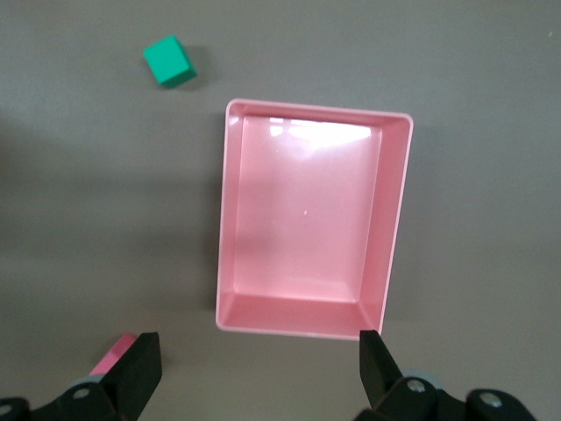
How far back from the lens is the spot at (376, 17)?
I'd say 19.6 in.

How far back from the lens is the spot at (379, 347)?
I'd say 5.1 in.

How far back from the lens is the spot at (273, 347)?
I'd say 24.0 in.

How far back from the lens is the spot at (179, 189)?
I'd say 21.7 in.

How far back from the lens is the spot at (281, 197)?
I'd say 21.8 in.

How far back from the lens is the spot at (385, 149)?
I'd say 20.2 in.

